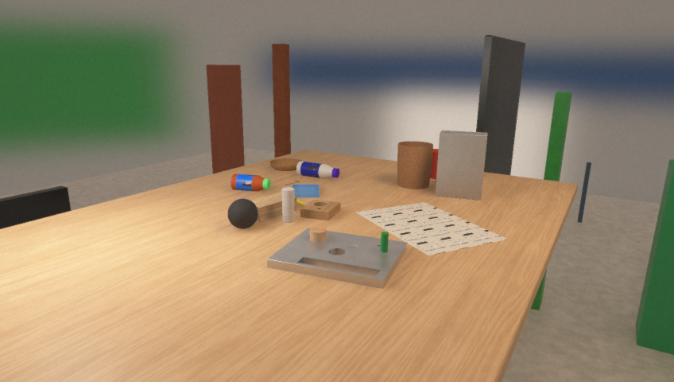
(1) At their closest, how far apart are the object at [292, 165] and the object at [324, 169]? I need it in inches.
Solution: 1.7
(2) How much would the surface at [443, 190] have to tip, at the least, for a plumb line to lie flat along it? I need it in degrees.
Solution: 0
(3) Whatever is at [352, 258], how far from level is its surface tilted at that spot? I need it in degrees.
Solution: 0
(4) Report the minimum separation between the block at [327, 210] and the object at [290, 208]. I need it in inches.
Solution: 0.9
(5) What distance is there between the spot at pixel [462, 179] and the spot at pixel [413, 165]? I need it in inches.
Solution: 5.9
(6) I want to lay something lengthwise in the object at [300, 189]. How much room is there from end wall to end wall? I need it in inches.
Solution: 3.7
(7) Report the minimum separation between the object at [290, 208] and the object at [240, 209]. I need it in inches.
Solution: 2.4
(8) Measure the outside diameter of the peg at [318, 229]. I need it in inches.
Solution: 1.3
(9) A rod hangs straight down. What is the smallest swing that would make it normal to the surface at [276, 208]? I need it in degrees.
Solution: 89
